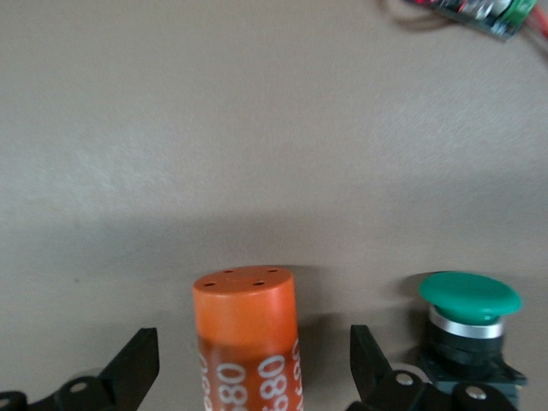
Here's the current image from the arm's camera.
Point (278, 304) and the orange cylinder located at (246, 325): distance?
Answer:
1.5 cm
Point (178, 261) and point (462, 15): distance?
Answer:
17.8 cm
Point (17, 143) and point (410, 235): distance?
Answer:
21.3 cm
